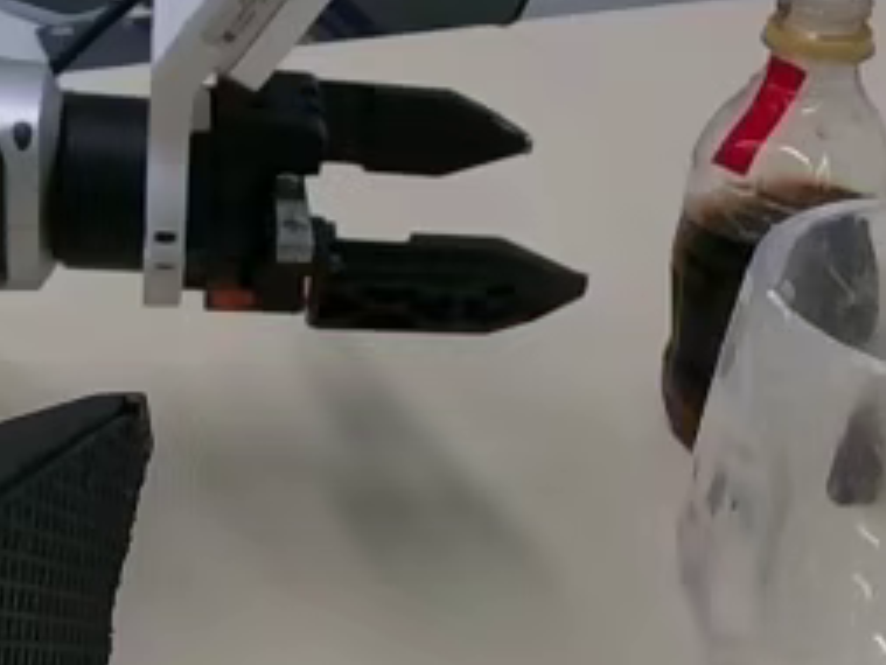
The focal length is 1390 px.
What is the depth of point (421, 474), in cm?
41.7
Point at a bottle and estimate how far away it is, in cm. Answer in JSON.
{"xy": [793, 145], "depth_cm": 38.5}
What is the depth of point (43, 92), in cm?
35.1
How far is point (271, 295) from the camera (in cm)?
36.4
